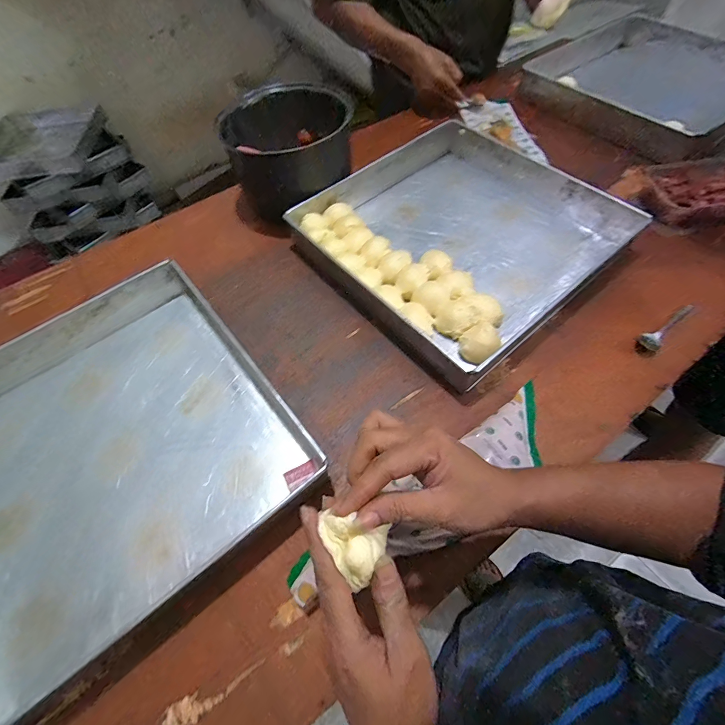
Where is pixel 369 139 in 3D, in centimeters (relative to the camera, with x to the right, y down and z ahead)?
(2.0, -60.8, 100.3)

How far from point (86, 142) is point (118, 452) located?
181.7 centimetres

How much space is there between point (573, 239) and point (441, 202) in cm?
24.6

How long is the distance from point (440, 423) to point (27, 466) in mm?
556

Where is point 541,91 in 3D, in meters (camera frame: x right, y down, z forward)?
(0.409, -0.619, 0.840)

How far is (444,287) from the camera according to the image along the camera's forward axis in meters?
0.55

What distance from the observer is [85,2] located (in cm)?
165.6

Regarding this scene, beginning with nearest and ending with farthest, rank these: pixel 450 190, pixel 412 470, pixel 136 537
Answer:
pixel 412 470
pixel 136 537
pixel 450 190

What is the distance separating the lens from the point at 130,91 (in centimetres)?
196.3

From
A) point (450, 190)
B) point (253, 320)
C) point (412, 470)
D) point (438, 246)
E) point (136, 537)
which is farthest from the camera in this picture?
point (450, 190)

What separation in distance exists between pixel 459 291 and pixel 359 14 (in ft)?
2.59

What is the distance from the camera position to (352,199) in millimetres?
683

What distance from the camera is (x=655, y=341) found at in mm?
512

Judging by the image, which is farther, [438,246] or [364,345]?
[438,246]

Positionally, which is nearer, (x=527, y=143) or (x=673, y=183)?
(x=673, y=183)

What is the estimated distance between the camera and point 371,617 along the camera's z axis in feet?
0.75

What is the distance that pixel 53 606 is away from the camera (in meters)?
0.40

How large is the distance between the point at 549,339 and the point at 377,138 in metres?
0.78

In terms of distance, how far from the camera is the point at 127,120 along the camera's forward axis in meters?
2.04

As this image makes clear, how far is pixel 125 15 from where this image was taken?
5.709 feet

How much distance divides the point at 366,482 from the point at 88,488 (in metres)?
0.43

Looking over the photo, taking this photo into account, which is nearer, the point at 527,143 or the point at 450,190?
the point at 450,190

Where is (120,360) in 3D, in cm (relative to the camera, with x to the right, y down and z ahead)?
(-37.7, -0.3, 57.4)
